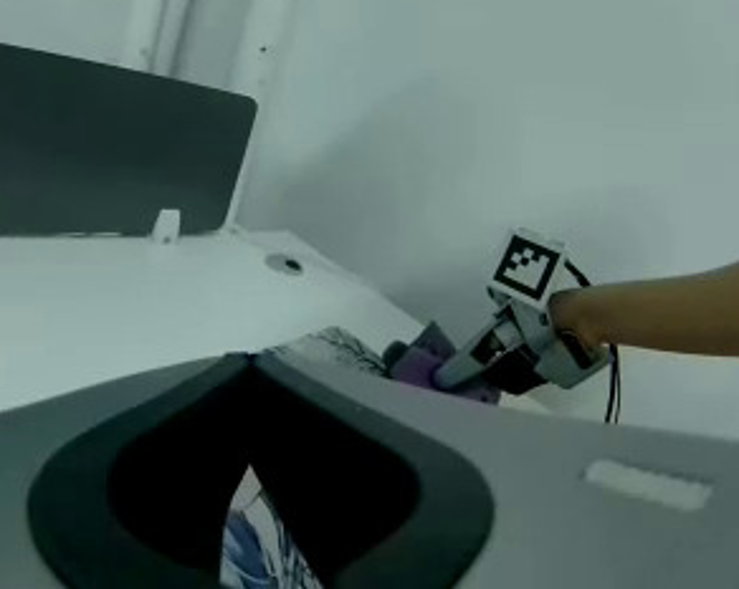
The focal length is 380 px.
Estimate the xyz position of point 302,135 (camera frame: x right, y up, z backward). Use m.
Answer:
(-0.126, 0.320, -0.721)

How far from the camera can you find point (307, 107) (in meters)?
0.699

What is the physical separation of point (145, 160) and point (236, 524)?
0.437 meters

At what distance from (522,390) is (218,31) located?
690 mm

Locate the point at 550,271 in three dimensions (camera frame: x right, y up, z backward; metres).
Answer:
(0.178, 0.016, -0.388)

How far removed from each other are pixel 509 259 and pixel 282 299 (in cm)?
30.4

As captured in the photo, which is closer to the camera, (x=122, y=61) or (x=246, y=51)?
(x=122, y=61)

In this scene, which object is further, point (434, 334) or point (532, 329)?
point (434, 334)

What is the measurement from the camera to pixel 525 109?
1.824 feet

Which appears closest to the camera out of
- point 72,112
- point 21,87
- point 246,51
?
point 21,87

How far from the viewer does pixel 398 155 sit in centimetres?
65.5

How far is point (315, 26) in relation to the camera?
63.8 centimetres

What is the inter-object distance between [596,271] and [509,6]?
0.427 metres

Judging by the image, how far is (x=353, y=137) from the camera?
681mm

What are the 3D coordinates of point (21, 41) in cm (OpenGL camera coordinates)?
(-45.1, 31.6, -28.6)

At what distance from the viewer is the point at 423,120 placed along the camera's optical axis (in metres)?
0.619

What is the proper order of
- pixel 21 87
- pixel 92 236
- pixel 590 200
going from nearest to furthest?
pixel 21 87, pixel 92 236, pixel 590 200

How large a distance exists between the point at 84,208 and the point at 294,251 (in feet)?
1.258

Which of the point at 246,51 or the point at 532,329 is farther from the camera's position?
the point at 246,51

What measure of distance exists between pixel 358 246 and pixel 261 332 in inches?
12.79

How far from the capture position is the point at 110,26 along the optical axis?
0.369 metres

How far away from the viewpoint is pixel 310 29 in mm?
643

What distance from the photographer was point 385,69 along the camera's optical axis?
24.23 inches
